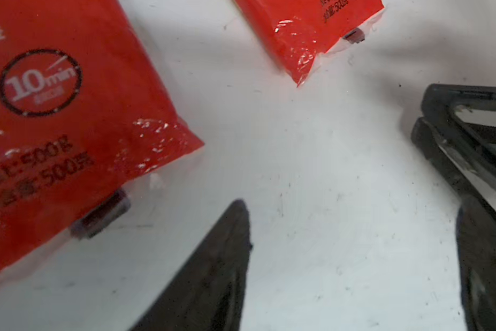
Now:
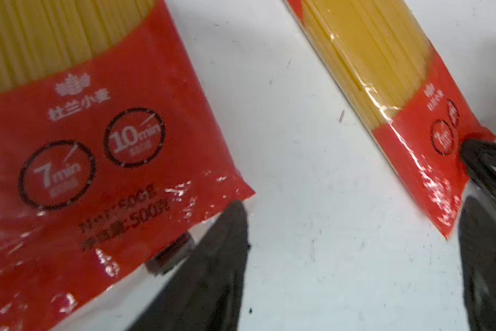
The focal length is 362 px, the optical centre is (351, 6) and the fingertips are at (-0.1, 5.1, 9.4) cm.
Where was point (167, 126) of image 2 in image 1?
[84, 69]
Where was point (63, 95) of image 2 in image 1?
out of view
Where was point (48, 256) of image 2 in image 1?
out of view
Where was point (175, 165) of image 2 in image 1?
[96, 113]
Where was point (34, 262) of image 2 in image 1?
out of view
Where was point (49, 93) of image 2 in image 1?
out of view
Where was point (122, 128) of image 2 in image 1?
[22, 72]
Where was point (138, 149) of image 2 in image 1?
[46, 96]
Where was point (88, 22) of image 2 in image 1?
out of view
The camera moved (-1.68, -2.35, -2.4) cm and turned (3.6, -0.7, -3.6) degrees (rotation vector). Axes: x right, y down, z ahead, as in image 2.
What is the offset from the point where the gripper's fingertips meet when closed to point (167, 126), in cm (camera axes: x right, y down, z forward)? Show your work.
Match in image 1: (84, 69)
Lens distortion: small
With the camera's turn undone = (84, 69) rotated by (-3.6, 0.7, 3.6) degrees = (84, 75)
Disparity in x = 84 - 167 = -83 px
Pixels from centre = 84 - 351 = -267 px
Depth = (focal length * move right - pixels from centre * move ahead) / disparity = (362 * (-1.68) - (-267) * (-2.4)) / (-83) = (-608.16 - 640.8) / (-83) = -1248.96 / (-83) = 15.0 cm
Right of the camera ≈ -7.6 cm
Down from the camera ≈ 4.7 cm
Offset = (right, down, depth) - fingertips = (-7.6, 4.7, 15.0) - (-0.1, 5.1, 9.4) = (-7.5, -0.4, 5.6) cm
Would the fingertips close on that exact spot? no
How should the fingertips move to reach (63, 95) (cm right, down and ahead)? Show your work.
Match in image 1: out of view, so can't triangulate
Depth by eye ≈ 13.3 cm
Right of the camera ≈ -10.6 cm
Down from the camera ≈ 3.0 cm
Offset = (right, down, depth) - fingertips = (-10.6, 3.0, 13.3) - (-0.1, 5.1, 9.4) = (-10.5, -2.1, 3.9) cm
Would the fingertips close on that exact spot? no
